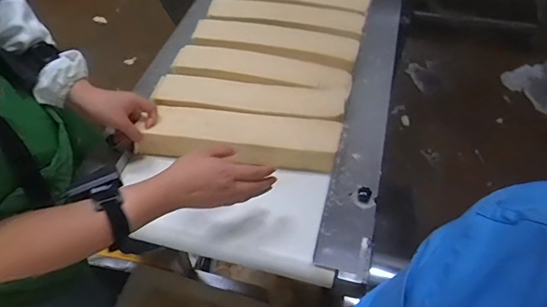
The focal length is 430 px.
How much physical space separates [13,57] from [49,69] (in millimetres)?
51

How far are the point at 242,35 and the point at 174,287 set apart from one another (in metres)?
0.68

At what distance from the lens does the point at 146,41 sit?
247.4 centimetres

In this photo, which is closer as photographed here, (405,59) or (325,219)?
(325,219)

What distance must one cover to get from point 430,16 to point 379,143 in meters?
1.66

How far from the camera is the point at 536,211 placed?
8.45 inches

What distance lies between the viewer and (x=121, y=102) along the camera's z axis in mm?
729

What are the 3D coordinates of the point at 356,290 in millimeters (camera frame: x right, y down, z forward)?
(127, 208, 651)

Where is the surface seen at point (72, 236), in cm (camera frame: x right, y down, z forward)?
(-24.0, 9.9, 51.1)

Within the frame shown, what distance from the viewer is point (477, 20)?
2143 millimetres

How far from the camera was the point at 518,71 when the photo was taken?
227.6 centimetres

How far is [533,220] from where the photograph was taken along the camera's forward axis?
211mm

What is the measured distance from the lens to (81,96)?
2.298 ft

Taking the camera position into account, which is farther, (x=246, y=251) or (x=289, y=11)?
(x=289, y=11)

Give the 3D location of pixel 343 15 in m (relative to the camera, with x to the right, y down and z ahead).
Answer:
(0.172, -0.337, 1.043)

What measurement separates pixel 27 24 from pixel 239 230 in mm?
472

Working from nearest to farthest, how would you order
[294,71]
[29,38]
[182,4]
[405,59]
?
[29,38] < [294,71] < [182,4] < [405,59]

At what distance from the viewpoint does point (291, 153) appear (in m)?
0.76

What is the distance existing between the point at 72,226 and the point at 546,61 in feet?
8.16

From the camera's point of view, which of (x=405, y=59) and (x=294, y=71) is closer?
(x=294, y=71)

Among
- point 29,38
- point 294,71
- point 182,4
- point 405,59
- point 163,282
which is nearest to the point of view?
point 29,38

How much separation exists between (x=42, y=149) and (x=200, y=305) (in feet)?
2.09

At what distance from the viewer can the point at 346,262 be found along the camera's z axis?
664 mm
